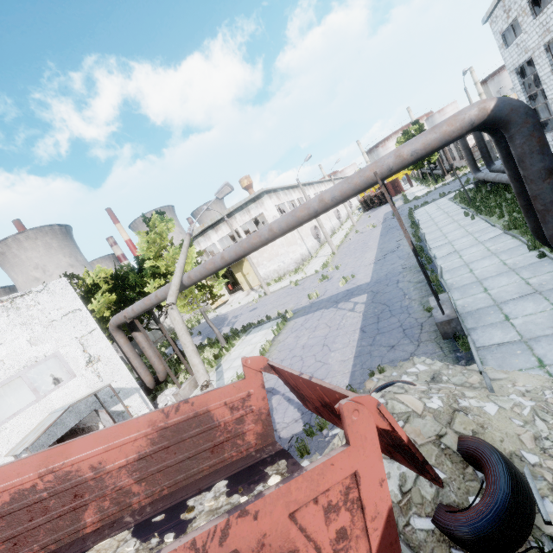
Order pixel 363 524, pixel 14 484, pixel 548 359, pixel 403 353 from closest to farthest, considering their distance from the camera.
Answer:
pixel 363 524 → pixel 14 484 → pixel 548 359 → pixel 403 353

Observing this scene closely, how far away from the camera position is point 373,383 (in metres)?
7.73

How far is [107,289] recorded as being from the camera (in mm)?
19156

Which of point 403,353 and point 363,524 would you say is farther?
point 403,353

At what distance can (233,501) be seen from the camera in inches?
161

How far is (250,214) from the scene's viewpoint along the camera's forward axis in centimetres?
3303

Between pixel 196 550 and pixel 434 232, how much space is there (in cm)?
2045

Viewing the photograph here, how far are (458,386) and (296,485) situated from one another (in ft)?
17.8

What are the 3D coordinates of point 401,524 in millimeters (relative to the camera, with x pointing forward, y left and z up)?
(4008, -1810, -3588)

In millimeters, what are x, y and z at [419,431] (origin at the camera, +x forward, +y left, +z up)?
(4648, -2404, -2607)

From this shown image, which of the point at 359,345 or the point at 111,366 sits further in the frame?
the point at 111,366

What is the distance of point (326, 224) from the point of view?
156 ft

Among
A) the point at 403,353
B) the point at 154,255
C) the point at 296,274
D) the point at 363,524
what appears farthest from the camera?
the point at 296,274

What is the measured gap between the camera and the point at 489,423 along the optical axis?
4.65 metres

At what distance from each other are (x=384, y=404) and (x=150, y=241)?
15.0 meters

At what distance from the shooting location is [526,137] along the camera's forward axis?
594 centimetres

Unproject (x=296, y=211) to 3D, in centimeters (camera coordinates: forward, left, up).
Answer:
(840, -62, 198)

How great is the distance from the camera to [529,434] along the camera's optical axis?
14.7ft

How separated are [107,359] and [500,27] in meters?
32.2

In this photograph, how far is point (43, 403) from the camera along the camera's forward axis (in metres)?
10.5

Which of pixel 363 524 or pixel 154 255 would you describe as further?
pixel 154 255

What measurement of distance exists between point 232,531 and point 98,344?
13320 mm

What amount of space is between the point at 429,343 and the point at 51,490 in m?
8.88
